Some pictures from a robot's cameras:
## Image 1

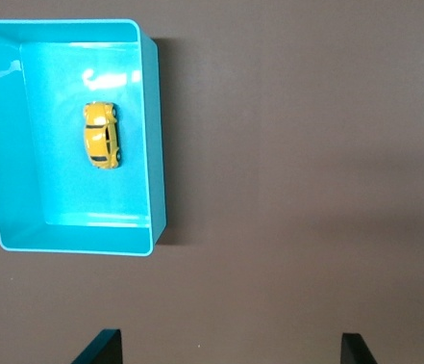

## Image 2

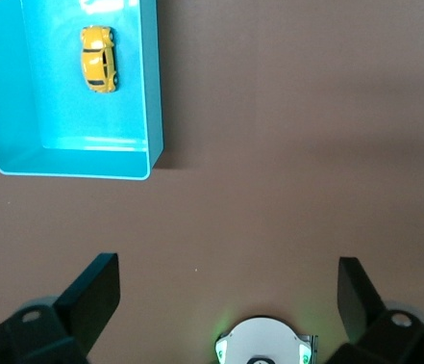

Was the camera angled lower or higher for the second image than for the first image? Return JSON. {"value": "lower"}
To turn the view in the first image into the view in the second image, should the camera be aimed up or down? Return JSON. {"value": "down"}
